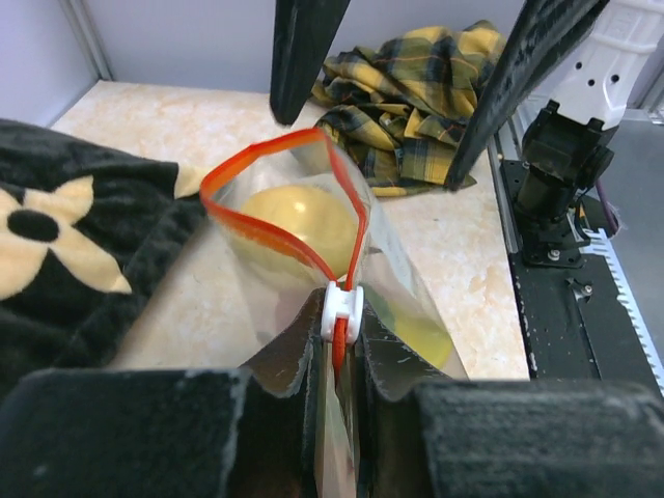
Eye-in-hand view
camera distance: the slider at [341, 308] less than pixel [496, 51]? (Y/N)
Y
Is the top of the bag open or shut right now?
The top of the bag is open, with its edges spread apart in a loop.
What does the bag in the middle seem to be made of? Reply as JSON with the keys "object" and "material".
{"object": "bag", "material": "clear plastic"}
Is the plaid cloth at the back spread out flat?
No, the plaid cloth is bunched up in a crumpled heap.
